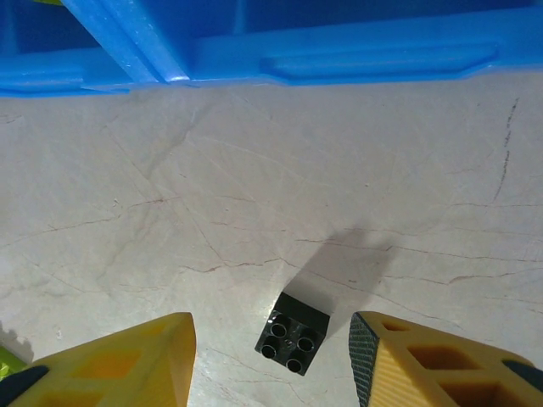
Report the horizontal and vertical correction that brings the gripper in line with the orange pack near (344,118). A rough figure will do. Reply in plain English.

I can't tell, because I don't see any orange pack.

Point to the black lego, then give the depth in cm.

(293,333), 18 cm

